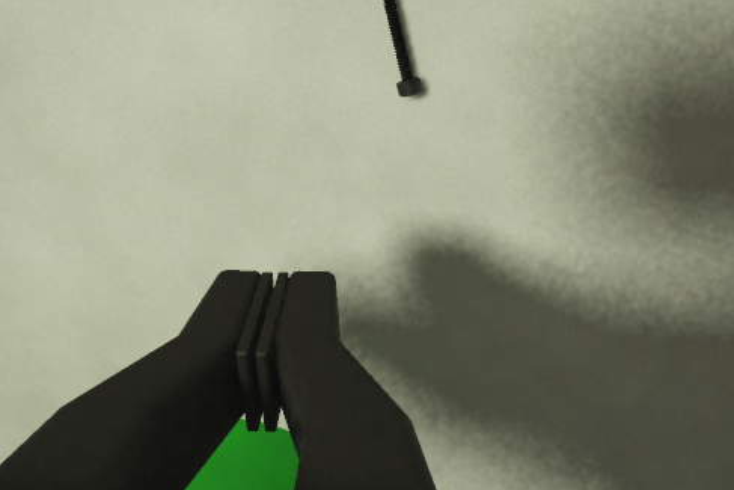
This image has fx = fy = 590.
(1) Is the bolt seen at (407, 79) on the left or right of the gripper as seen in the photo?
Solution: right
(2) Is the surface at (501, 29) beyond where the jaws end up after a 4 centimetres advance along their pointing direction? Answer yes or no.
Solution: yes
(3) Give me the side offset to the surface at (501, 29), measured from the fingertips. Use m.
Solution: right 0.043 metres
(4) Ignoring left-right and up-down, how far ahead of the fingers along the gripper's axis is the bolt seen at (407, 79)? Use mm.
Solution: ~56 millimetres
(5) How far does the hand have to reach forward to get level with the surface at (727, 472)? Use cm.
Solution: ~4.4 centimetres
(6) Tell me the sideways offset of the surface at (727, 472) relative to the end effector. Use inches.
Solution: right 4.9 inches
